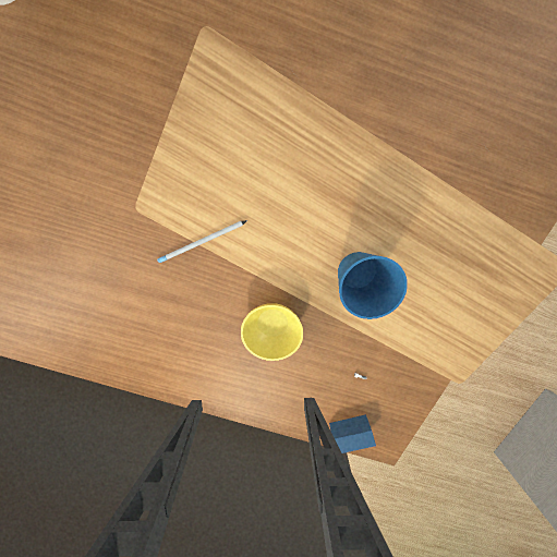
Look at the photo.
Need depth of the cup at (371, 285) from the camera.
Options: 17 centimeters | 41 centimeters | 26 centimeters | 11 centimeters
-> 41 centimeters
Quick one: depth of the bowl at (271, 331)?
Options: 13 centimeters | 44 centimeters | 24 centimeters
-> 44 centimeters
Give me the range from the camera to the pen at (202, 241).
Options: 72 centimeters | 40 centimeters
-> 40 centimeters
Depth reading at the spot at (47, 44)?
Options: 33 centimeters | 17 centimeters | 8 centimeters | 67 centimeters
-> 33 centimeters
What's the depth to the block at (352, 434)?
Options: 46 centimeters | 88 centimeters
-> 46 centimeters
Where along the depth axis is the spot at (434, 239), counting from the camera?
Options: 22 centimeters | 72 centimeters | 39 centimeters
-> 39 centimeters
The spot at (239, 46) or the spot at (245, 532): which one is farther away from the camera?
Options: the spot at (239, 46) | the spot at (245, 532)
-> the spot at (245, 532)
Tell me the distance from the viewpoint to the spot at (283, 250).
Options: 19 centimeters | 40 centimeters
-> 40 centimeters
